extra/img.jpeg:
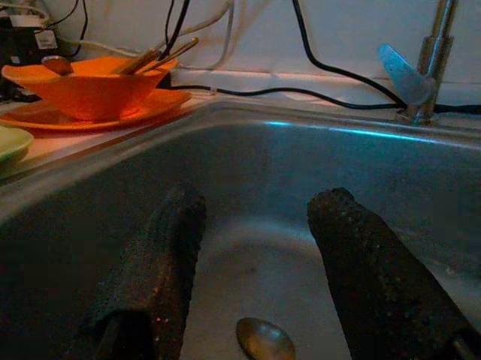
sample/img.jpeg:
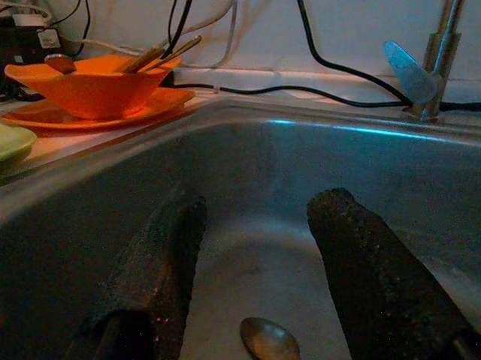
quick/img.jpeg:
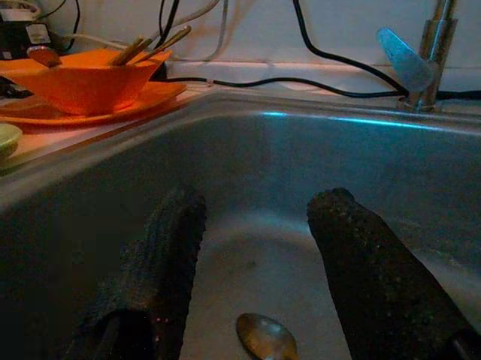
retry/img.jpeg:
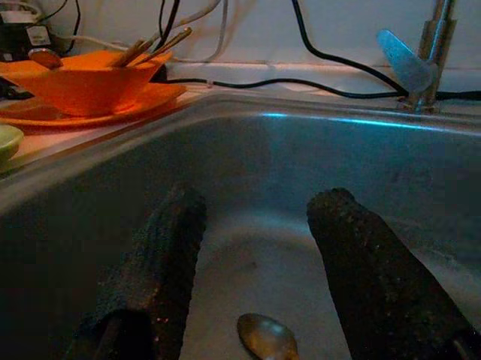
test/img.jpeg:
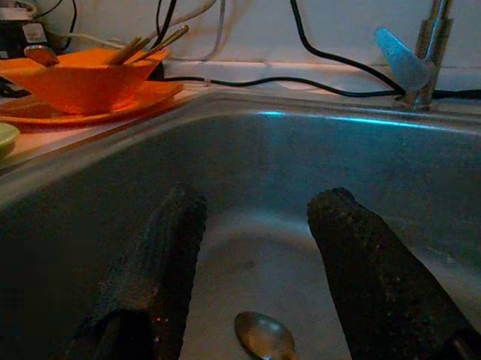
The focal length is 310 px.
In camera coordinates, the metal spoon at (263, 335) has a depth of 29 centimetres.
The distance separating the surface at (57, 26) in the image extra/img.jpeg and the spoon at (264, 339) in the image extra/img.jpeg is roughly 72 centimetres.
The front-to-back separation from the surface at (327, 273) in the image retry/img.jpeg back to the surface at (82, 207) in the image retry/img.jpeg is 15 centimetres.
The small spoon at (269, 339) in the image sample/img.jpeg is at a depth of 30 centimetres.
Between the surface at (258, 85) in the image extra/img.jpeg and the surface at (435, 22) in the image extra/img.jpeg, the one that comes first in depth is the surface at (435, 22) in the image extra/img.jpeg.
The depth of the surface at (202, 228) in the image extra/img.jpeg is 10 centimetres.
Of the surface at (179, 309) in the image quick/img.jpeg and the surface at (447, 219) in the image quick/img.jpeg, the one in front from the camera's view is the surface at (179, 309) in the image quick/img.jpeg.
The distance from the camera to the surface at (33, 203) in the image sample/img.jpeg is 21 centimetres.
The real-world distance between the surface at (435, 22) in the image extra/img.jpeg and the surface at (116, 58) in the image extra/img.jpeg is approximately 41 centimetres.
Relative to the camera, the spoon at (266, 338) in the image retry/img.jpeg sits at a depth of 29 centimetres.
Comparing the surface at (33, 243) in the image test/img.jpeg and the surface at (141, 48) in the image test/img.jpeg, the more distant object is the surface at (141, 48) in the image test/img.jpeg.
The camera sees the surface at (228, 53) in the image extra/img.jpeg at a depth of 46 centimetres.
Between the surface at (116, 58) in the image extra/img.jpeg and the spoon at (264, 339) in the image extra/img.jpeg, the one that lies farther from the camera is the surface at (116, 58) in the image extra/img.jpeg.
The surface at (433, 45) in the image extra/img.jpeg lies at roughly 30 centimetres from the camera.
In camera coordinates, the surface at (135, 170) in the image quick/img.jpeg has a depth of 29 centimetres.
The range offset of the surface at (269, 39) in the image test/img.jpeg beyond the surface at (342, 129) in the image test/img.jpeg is 9 centimetres.
